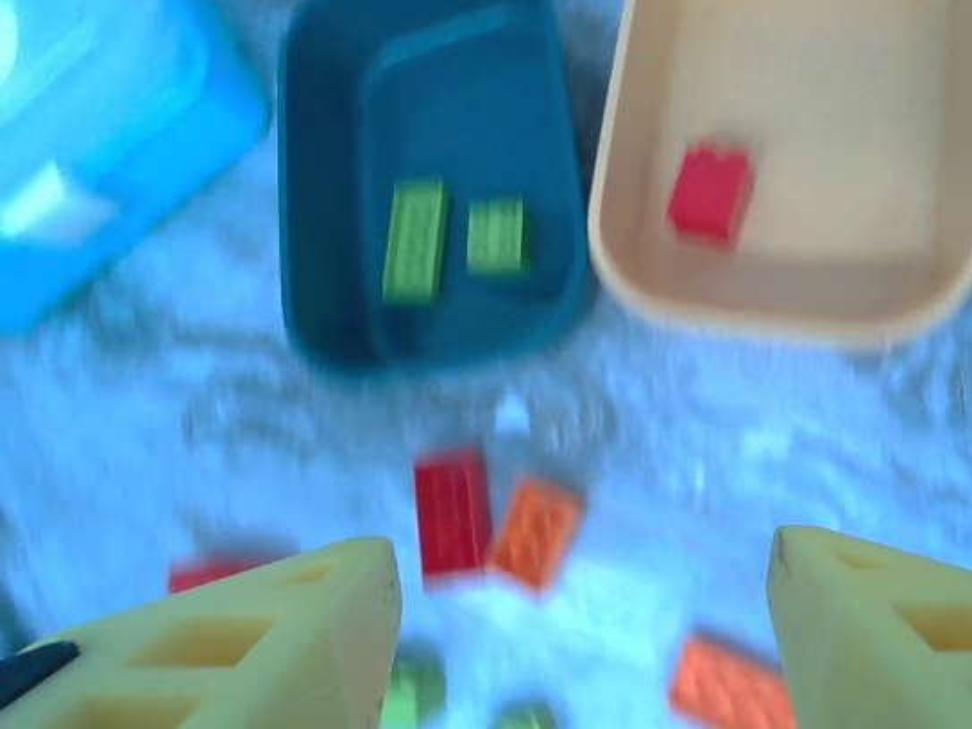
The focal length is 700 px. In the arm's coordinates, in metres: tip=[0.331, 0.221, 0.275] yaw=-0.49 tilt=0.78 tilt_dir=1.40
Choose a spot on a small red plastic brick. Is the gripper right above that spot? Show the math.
Small red plastic brick: pixel (451, 491)
Where the gripper would land: (747, 521)
Gap right in the image ≈ -0.144 m
Gap up in the image ≈ 0.017 m
Image right, in the arm's axes = (cos(yaw), sin(yaw)) = (cos(-0.49), sin(-0.49)) = (0.882, -0.471)
Image up, in the arm's axes = (-sin(yaw), cos(yaw)) = (0.471, 0.882)
Move = gap right · image right + gap up · image up = -0.144 · (0.882, -0.471) + 0.017 · (0.471, 0.882) = (-0.119, 0.083) m
Goal = tip + move = (0.331, 0.221) + (-0.119, 0.083) = (0.212, 0.304) m
Distance to move = √((-0.119)² + 0.083²) = 0.145 m
Lined up (within 0.02 m)? 0.145 ≥ 0.02, so no
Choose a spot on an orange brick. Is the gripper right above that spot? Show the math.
Orange brick: pixel (543, 522)
Where the gripper would land: (747, 521)
Gap right in the image ≈ -0.095 m
Gap up in the image ≈ 0.002 m
Image right, in the arm's axes = (cos(yaw), sin(yaw)) = (cos(-0.49), sin(-0.49)) = (0.882, -0.471)
Image up, in the arm's axes = (-sin(yaw), cos(yaw)) = (0.471, 0.882)
Move = gap right · image right + gap up · image up = -0.095 · (0.882, -0.471) + 0.002 · (0.471, 0.882) = (-0.083, 0.047) m
Goal = tip + move = (0.331, 0.221) + (-0.083, 0.047) = (0.248, 0.268) m
Distance to move = √((-0.083)² + 0.047²) = 0.095 m
Lined up (within 0.02 m)? 0.095 ≥ 0.02, so no
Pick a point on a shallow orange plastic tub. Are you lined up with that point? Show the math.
Shallow orange plastic tub: pixel (817, 11)
Where the gripper would land: (747, 521)
Gap right in the image ≈ 0.061 m
Gap up in the image ≈ 0.262 m
Image right, in the arm's axes = (cos(yaw), sin(yaw)) = (cos(-0.49), sin(-0.49)) = (0.882, -0.471)
Image up, in the arm's axes = (-sin(yaw), cos(yaw)) = (0.471, 0.882)
Move = gap right · image right + gap up · image up = 0.061 · (0.882, -0.471) + 0.262 · (0.471, 0.882) = (0.177, 0.202) m
Goal = tip + move = (0.331, 0.221) + (0.177, 0.202) = (0.508, 0.423) m
Distance to move = √(0.177² + 0.202²) = 0.269 m
Lined up (within 0.02 m)? 0.269 ≥ 0.02, so no
